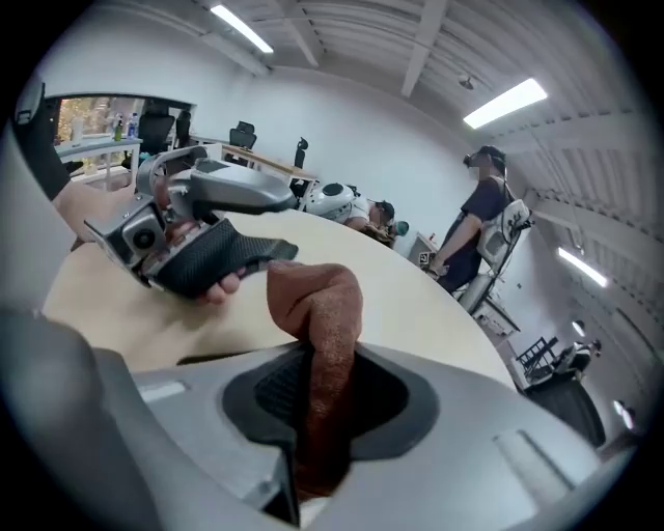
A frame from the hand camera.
From the camera, how far is point <221, 295>? Answer: It's about 4.7 inches away.
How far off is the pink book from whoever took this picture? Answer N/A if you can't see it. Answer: N/A
